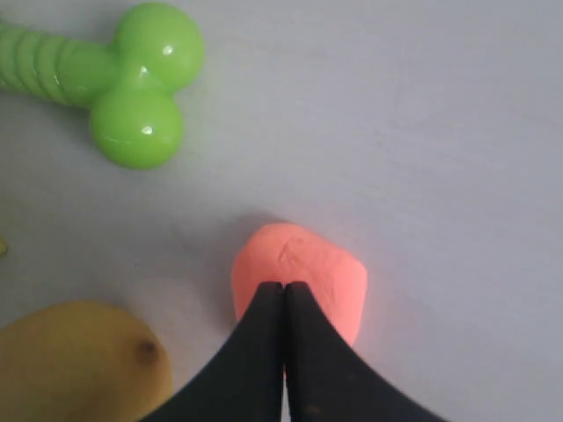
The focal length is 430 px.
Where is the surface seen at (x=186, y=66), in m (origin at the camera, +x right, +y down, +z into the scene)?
(-0.033, -0.045, 0.153)

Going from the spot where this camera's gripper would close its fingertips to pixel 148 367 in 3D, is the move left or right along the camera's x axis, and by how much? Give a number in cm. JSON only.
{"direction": "left", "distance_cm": 4.0}

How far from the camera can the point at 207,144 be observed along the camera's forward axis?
6.52 inches

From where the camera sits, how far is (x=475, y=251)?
5.45 inches

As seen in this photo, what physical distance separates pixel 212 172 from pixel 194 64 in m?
0.04

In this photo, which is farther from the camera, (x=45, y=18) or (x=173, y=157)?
(x=45, y=18)

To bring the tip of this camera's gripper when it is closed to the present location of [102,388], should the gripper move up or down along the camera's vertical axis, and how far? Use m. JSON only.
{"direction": "down", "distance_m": 0.018}

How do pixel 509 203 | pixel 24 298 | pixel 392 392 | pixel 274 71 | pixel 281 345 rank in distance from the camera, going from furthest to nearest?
1. pixel 24 298
2. pixel 274 71
3. pixel 509 203
4. pixel 281 345
5. pixel 392 392

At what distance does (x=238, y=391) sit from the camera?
0.07 metres

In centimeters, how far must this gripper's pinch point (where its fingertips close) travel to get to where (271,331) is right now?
3.2

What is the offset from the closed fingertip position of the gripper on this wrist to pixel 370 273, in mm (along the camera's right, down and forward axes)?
(29, -7, 26)

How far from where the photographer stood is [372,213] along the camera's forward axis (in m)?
0.15

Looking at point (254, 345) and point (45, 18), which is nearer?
point (254, 345)

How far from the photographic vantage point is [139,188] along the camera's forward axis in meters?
0.17

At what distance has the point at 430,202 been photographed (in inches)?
5.63

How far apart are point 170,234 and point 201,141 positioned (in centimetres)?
3.7

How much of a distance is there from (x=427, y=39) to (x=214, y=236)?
0.10 metres

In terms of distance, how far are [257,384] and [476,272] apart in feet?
0.31

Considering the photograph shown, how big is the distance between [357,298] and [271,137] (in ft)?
0.21

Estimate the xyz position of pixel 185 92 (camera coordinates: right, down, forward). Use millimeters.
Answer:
(-37, -40, 170)

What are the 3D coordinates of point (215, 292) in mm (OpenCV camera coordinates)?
(-24, 36, 160)

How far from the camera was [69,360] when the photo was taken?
0.12m

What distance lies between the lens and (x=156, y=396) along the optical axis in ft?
0.42

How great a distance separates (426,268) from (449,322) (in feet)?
0.06

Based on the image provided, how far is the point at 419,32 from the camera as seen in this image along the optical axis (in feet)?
0.49

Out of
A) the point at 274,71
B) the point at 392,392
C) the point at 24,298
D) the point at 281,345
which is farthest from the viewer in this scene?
the point at 24,298
